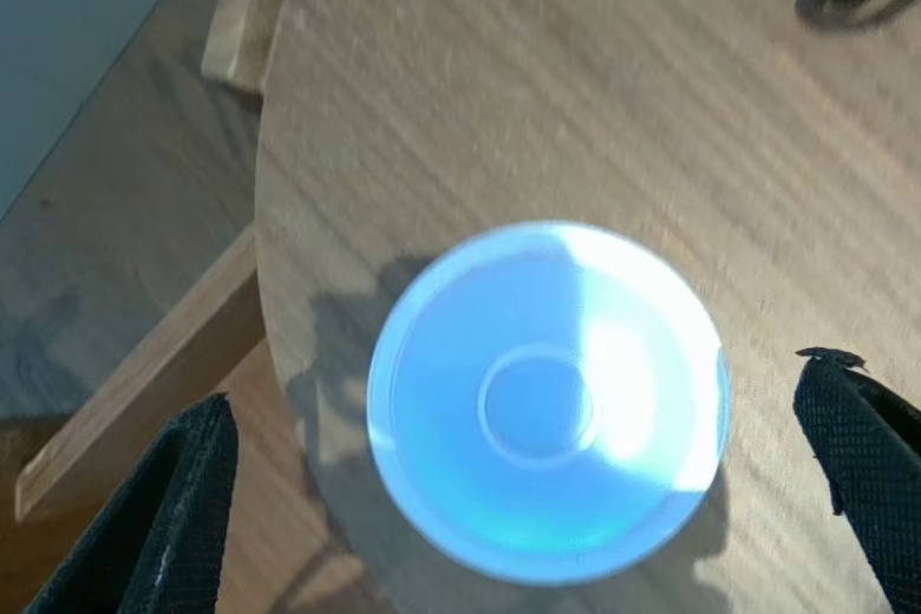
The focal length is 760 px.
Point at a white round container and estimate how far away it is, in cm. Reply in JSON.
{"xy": [552, 400], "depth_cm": 17.8}
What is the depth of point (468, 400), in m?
0.18
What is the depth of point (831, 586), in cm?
20.4
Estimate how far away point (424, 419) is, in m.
0.18
